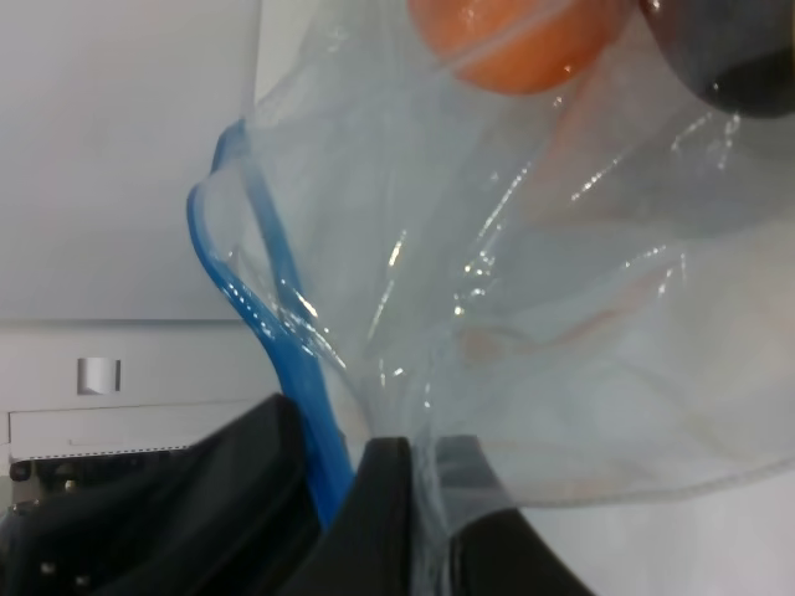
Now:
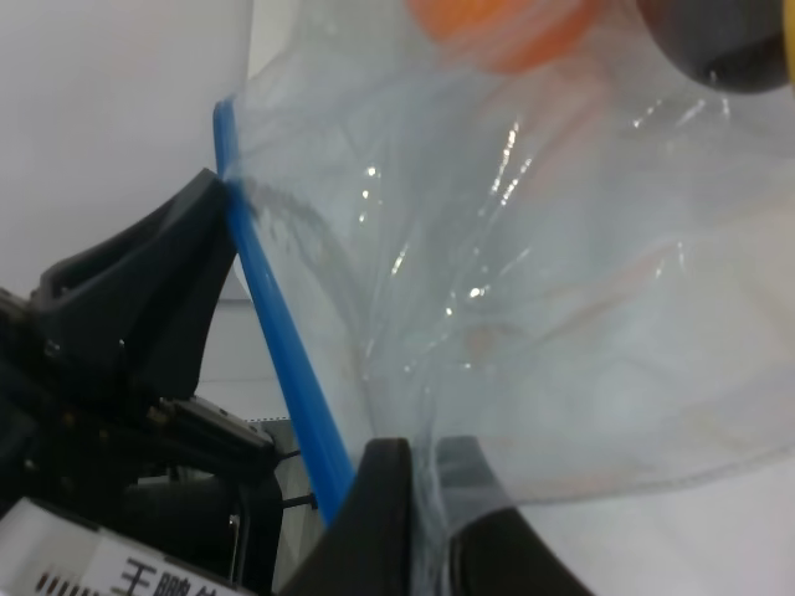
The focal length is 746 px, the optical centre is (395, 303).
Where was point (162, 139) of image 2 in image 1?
[170, 161]
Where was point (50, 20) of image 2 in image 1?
[60, 45]
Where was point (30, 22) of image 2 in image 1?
[41, 48]
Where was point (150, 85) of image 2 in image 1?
[159, 108]
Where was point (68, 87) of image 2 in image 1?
[78, 111]
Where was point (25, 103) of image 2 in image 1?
[35, 127]
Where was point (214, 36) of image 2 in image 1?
[222, 60]
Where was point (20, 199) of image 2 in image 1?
[30, 221]
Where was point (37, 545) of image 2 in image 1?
on the gripper
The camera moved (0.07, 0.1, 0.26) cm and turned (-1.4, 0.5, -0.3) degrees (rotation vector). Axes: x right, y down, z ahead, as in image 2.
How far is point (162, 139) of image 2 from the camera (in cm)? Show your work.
Match in image 1: (170, 161)
Lens distortion: small
Corrected for the turn = (170, 161) rotated by (1.4, -0.5, 0.3) degrees = (163, 140)
Disparity in x = 163 - 162 = 1 px, too small to triangulate
Estimated depth ≈ 94.4 cm
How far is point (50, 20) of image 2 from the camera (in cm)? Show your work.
Match in image 1: (60, 45)
Lens distortion: small
Corrected for the turn = (60, 45) rotated by (1.4, -0.5, 0.3) degrees = (51, 22)
Disparity in y = 22 - 20 = 2 px, too small to triangulate
Estimated depth ≈ 84.8 cm
